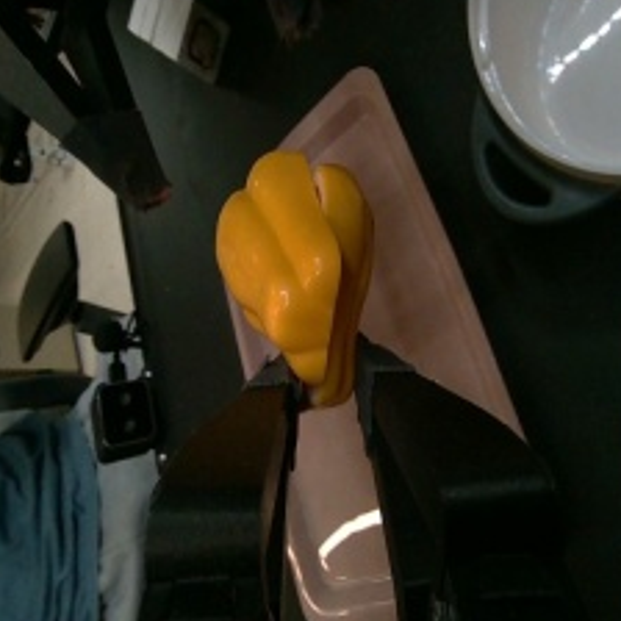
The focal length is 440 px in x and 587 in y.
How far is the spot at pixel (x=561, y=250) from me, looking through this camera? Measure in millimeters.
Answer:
191
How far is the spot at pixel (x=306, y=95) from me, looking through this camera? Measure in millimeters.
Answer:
303
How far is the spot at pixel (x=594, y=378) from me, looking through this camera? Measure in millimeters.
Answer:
178
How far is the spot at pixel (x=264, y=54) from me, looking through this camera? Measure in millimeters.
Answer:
336
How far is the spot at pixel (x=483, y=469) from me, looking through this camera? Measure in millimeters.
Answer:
75
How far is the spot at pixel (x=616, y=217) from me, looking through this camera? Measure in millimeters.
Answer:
179
